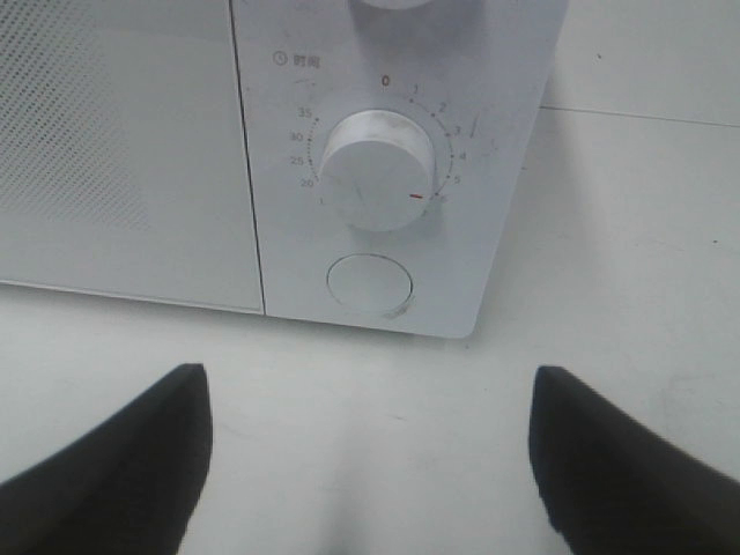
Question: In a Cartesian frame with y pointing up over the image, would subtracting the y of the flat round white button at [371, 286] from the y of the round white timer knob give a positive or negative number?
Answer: positive

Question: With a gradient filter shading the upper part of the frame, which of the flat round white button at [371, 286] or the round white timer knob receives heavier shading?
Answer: the round white timer knob

